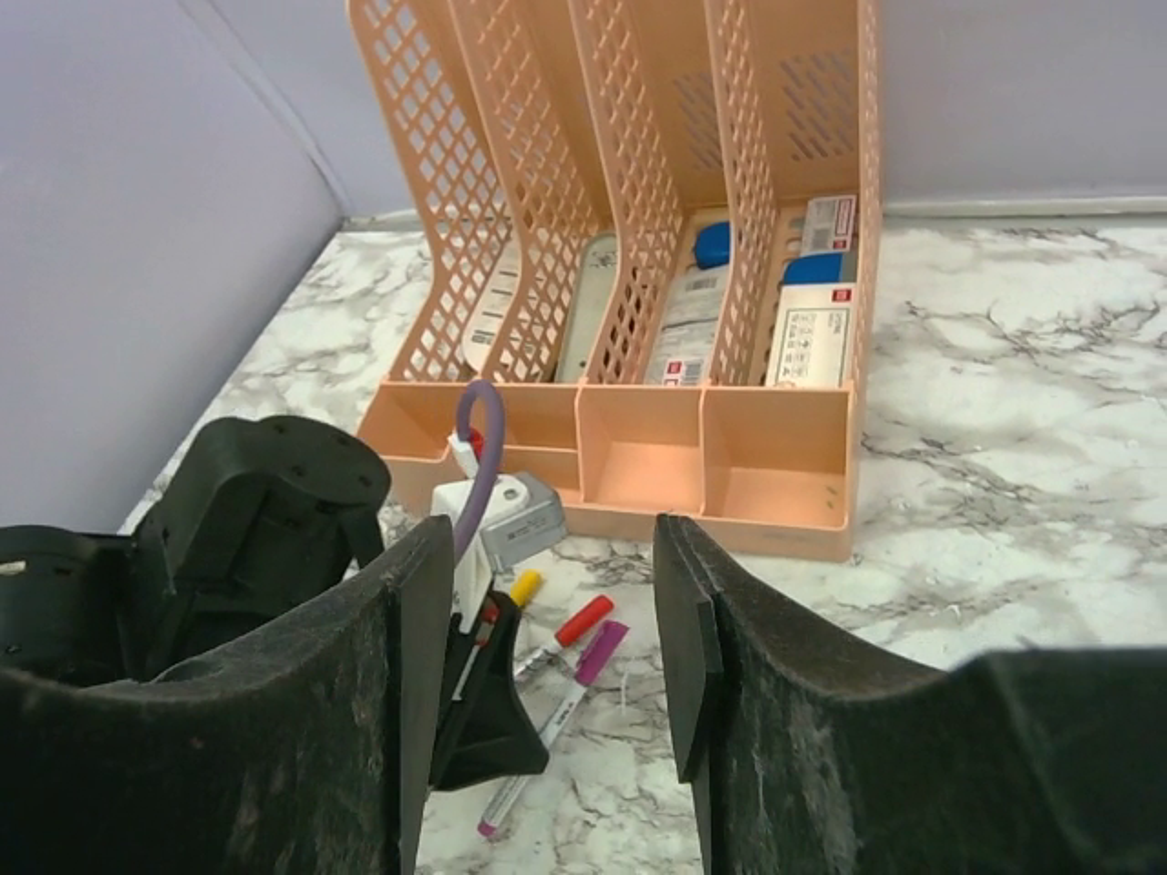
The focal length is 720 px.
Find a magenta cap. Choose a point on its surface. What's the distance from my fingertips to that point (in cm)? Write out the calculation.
Where the fingertips would meet: at (553, 529), depth ~ 14.9 cm
Magenta cap: at (609, 637), depth ~ 44.5 cm
Ahead = object depth - fingertip depth = 44.5 - 14.9 = 29.6 cm
Right of the fingertips ~ 2.1 cm
Down from the fingertips ~ 10.3 cm
Straight-line distance = sqrt(ahead**2 + right**2 + down**2) = sqrt(29.6**2 + 2.1**2 + 10.3**2) = 31.4 cm
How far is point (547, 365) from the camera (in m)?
0.576
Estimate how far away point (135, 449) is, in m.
0.709
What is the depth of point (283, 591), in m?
0.266
